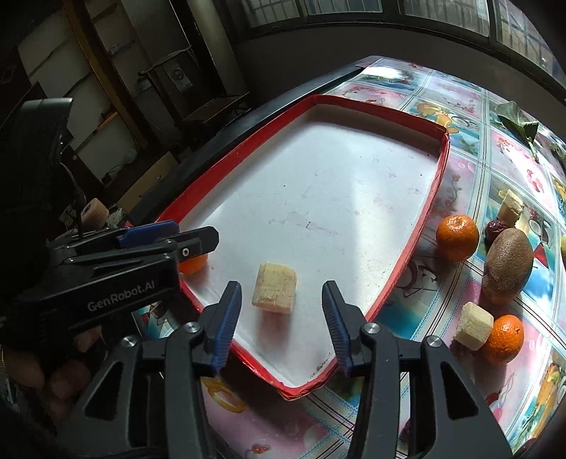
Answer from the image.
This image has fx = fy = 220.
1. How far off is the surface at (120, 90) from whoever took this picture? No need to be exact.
106 cm
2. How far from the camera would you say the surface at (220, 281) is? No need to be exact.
17 cm
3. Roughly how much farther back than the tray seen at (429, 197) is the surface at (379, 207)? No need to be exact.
3 cm
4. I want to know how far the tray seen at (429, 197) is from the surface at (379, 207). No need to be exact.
5 cm
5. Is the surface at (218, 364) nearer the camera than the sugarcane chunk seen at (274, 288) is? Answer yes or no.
yes
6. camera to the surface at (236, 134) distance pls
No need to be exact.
30 cm
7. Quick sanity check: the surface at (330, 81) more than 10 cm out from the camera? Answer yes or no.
yes
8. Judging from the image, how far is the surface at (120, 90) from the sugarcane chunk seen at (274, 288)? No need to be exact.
192 cm
